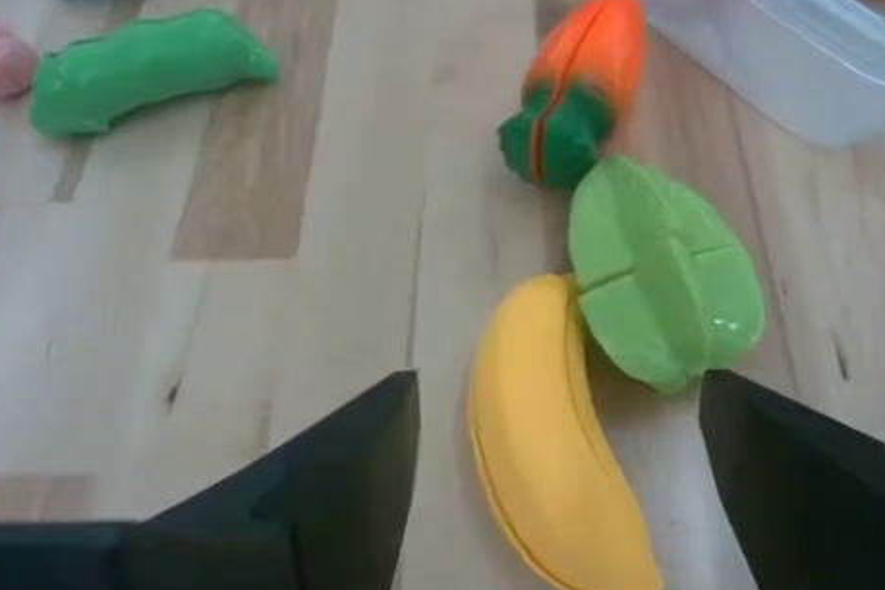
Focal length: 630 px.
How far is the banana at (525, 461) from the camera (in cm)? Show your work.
Physical span ≈ 3.4 cm
Endpoints: (479, 475), (603, 438)
Span in the image = √((603 - 479)² + (475 - 438)²) = 129 px
Depth = focal length · physical span / span in the image = 630 · 3.4 / 129 = 16.6 cm
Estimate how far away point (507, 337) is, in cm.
17.6
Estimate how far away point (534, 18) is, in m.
0.271
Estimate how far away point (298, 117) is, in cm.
25.0
